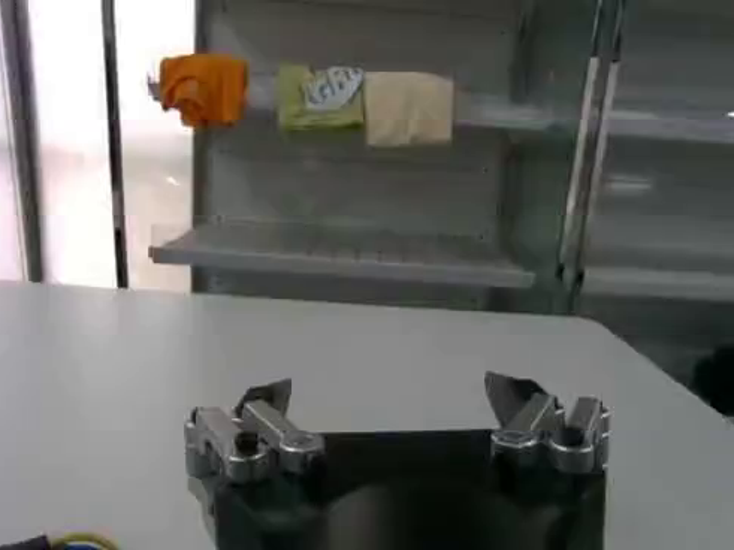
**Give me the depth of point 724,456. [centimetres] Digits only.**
34

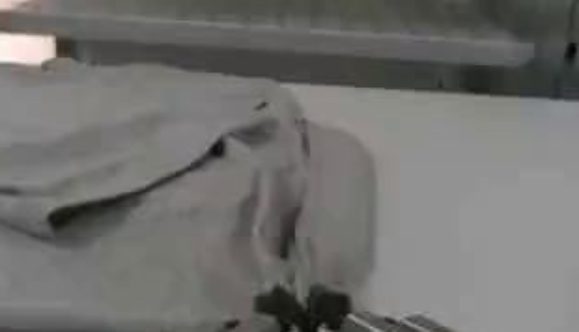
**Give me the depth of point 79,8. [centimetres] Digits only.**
107

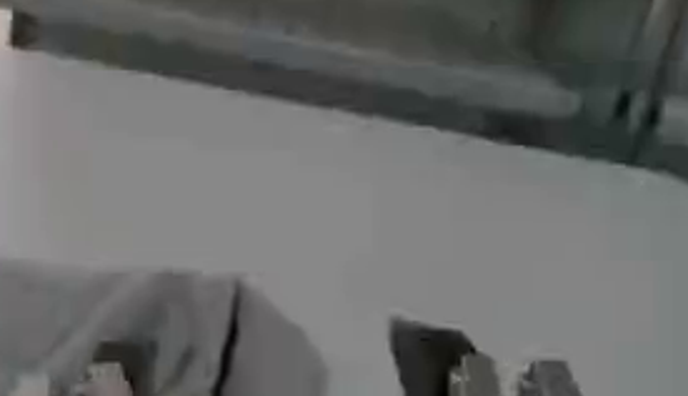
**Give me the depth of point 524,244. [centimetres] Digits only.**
50

